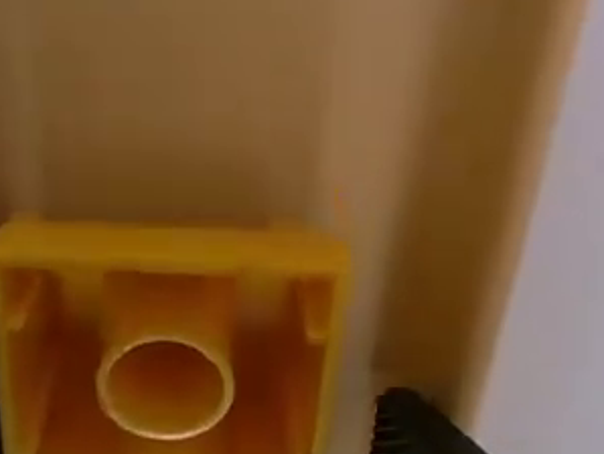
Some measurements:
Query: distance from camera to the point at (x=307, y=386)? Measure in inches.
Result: 3.2 in.
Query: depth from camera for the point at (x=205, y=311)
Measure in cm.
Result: 7.5 cm.
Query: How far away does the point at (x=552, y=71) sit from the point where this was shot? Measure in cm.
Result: 9.0 cm.
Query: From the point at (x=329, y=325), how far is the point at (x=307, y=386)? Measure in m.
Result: 0.008 m.
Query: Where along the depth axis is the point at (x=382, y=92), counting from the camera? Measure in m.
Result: 0.088 m.
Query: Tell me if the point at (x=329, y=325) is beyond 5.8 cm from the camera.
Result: Yes.
